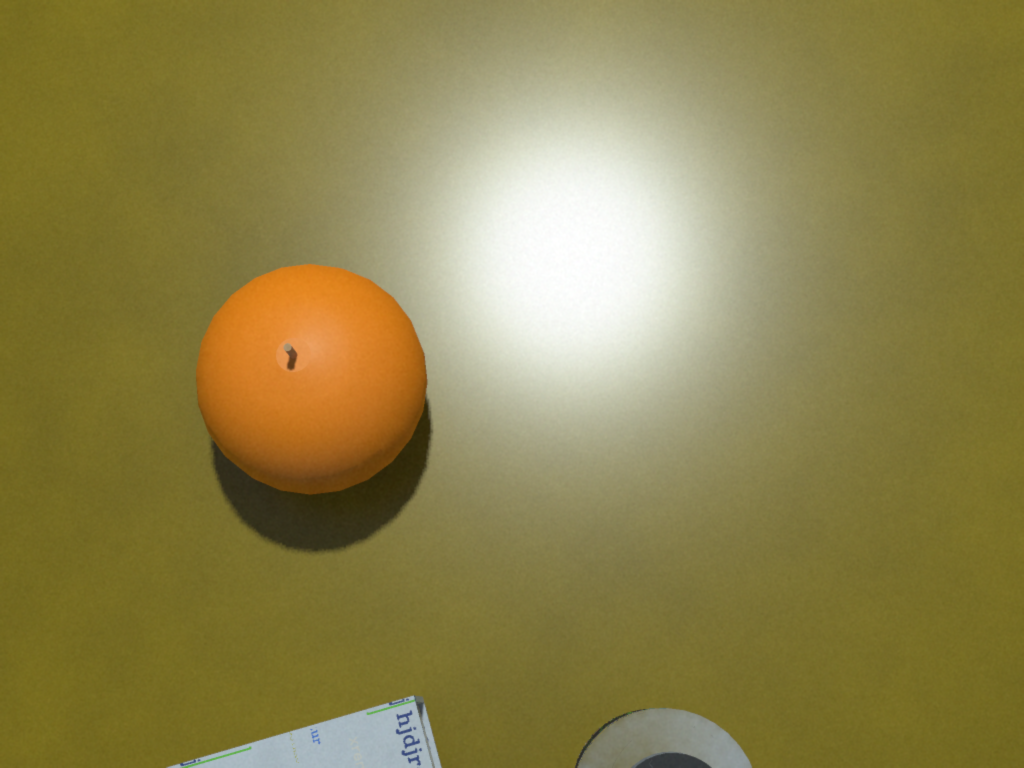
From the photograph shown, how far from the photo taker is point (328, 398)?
18.62 inches

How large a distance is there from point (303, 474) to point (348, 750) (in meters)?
0.089

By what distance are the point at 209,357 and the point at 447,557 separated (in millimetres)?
109

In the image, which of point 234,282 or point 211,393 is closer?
point 211,393

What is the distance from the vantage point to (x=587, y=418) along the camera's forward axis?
0.537m

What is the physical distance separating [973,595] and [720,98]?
19.8 centimetres

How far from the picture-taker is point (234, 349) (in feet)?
1.571

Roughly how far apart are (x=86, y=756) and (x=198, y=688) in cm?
4.4

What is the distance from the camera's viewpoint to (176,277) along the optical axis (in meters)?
0.554

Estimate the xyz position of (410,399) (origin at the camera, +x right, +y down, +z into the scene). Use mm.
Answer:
(-33, 5, 491)

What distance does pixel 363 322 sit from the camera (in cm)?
48.1

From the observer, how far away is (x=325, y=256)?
0.553 metres

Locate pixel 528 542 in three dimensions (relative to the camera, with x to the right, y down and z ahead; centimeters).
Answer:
(0.6, 5.5, 52.8)

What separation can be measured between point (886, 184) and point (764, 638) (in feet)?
0.552

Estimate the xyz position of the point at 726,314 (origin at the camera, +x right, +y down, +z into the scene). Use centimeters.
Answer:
(7.6, -2.5, 54.3)

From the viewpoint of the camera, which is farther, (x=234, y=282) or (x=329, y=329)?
(x=234, y=282)

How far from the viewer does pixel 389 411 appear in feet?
1.588

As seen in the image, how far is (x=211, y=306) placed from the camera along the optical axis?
551 millimetres

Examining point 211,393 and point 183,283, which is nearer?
point 211,393

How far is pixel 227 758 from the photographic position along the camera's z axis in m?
0.488
